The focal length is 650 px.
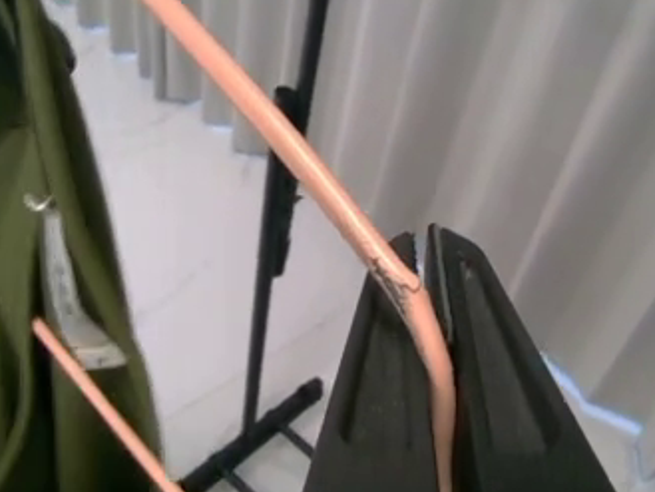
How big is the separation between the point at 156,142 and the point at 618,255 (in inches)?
50.69

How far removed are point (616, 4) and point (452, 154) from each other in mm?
484

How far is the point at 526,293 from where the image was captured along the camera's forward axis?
1.364 m

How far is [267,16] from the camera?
5.412 ft

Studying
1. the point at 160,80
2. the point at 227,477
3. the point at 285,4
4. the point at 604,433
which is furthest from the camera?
the point at 160,80

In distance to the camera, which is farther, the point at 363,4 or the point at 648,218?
the point at 363,4

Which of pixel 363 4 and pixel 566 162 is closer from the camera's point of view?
pixel 566 162

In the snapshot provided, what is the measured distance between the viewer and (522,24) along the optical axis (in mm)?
1195

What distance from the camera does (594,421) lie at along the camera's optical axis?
1.358 meters

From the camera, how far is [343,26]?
1519mm

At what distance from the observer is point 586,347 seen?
53.40 inches

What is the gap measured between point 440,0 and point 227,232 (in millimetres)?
757

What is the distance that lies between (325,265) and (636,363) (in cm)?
74.7

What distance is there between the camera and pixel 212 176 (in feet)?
5.956

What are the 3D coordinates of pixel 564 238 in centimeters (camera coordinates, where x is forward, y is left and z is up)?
(126.9, -47.8, 1.6)

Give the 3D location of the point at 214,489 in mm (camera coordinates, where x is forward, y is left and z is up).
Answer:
(1146, 201, -434)

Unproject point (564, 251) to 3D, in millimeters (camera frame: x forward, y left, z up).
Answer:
(1284, -484, -12)

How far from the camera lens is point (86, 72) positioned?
207.2 cm

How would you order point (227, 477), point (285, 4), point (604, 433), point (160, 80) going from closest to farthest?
point (227, 477), point (604, 433), point (285, 4), point (160, 80)

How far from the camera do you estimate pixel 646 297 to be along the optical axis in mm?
1191

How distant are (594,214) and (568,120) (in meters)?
0.186

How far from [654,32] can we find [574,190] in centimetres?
31.2

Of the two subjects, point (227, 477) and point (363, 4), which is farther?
point (363, 4)
